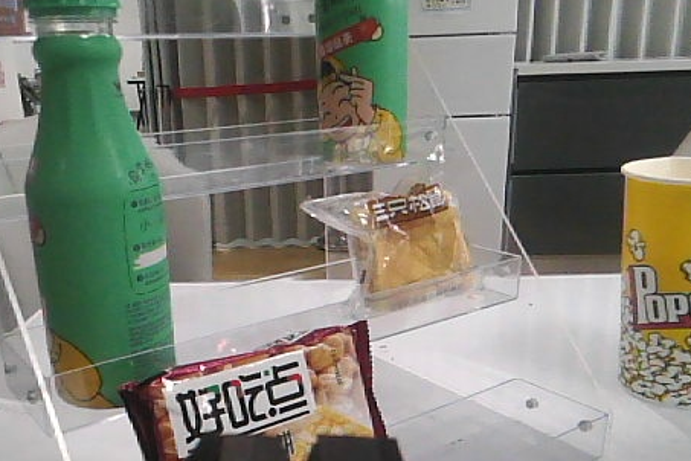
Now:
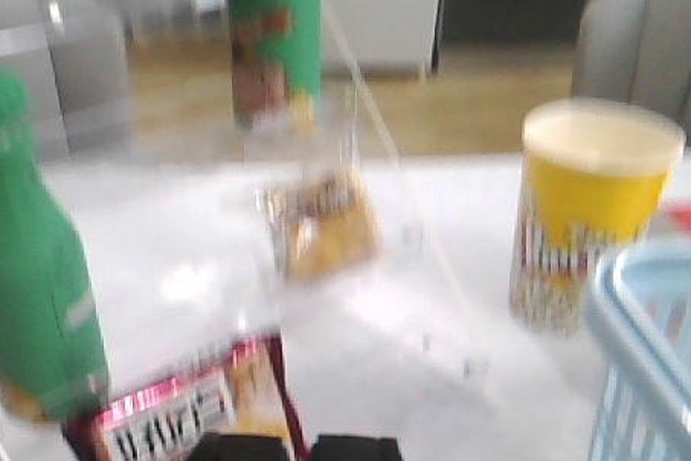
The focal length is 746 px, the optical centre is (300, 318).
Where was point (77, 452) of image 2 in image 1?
[131, 413]
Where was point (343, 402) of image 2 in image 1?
[437, 459]
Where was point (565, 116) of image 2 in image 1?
[666, 158]
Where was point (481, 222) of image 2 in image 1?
[577, 319]
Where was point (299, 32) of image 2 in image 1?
[388, 53]
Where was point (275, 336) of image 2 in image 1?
[362, 324]
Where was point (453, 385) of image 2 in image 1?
[568, 446]
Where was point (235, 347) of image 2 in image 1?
[318, 330]
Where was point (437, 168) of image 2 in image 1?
[522, 282]
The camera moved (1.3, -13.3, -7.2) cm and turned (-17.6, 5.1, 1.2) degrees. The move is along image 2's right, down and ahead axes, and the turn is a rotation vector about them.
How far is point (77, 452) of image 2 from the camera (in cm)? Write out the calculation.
Same point in image 1: (131, 413)
Lens distortion: small
Without the rotation = (131, 413) rotated by (17.6, -5.1, -1.2) degrees = (57, 186)
Shift in y = 186 − 452 = -266 px
Pixels from centre = 186 − 318 = -132 px
Depth = (focal length × move down − pixels from centre × move ahead) ÷ shift = (746 × (-13.3) − (-132) × (-7.2)) ÷ (-266) = (-9921.8 − 950.4) ÷ (-266) = -10872.2 ÷ (-266) = 40.9 cm
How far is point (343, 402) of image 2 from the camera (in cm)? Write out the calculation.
Same point in image 1: (437, 459)
Lens distortion: small
Without the rotation = (437, 459) rotated by (17.6, -5.1, -1.2) degrees = (368, 225)
Shift in y = 225 − 402 = -177 px
Pixels from centre = 225 − 318 = -93 px
Depth = (focal length × move down − pixels from centre × move ahead) ÷ shift = (746 × (-13.3) − (-93) × (-7.2)) ÷ (-177) = (-9921.8 − 669.6) ÷ (-177) = -10591.4 ÷ (-177) = 59.8 cm
